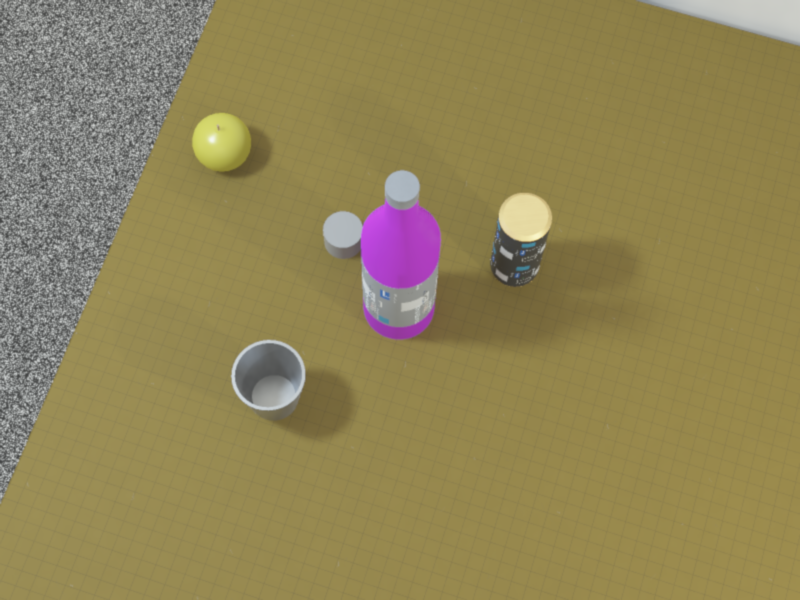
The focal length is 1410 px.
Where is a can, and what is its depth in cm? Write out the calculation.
Location: (520, 239)
Edge pixels: (495, 233), (544, 246)
Span in the image = √((544 - 495)² + (246 - 233)²) = 51 px
Actual span ≈ 5.2 cm
Depth = focal length · actual span / span in the image = 1410 · 5.2 / 51 = 143.8 cm
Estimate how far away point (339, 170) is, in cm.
157.2
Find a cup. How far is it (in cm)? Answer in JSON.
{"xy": [269, 378], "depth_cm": 148.2}
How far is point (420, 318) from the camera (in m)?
1.461
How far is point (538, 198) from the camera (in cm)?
141.6
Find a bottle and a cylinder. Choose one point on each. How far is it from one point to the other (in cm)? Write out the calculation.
Bottle: pixel (400, 261), depth ≈ 131.6 cm
Cylinder: pixel (342, 235), depth ≈ 151.1 cm
Difference across the image ≈ 7.0 cm
Depth difference = 151.1 - 131.6 = 19.5 cm
Total distance = √(difference across the image² + depth difference²) = √(7.0² + 19.5²) = 20.7 cm
